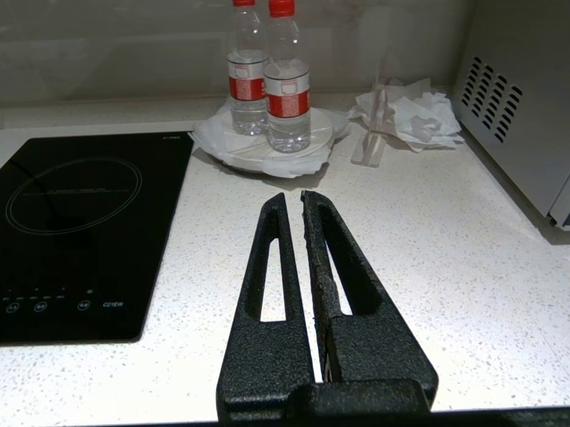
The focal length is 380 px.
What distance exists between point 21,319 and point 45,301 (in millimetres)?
27

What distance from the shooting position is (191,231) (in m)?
0.47

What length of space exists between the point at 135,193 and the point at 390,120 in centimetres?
40.0

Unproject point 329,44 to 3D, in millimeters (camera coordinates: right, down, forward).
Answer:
(76, -287, 652)

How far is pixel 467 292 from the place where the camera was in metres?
0.40

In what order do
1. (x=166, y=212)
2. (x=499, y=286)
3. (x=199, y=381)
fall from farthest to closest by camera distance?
(x=166, y=212)
(x=499, y=286)
(x=199, y=381)

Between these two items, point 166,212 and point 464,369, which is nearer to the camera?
point 464,369

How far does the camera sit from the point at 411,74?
0.69 meters

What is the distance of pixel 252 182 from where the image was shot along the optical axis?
0.55m

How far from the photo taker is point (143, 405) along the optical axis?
1.012 ft

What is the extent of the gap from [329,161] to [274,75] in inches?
6.30

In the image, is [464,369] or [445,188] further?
[445,188]

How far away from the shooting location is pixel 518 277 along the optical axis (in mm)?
414

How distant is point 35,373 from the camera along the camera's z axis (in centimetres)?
32.9

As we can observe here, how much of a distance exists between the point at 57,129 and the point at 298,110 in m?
0.46

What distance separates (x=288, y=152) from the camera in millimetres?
561

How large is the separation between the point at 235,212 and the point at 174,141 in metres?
0.22

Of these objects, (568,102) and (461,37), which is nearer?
(568,102)

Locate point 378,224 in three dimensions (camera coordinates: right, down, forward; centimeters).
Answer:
(11.5, 1.4, 47.8)

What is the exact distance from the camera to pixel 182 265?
42.7 centimetres

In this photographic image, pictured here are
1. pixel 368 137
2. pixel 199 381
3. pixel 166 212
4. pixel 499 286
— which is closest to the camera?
pixel 199 381

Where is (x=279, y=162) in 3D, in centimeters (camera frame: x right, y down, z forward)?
(-0.7, -7.0, 52.8)

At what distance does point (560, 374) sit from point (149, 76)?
695 millimetres
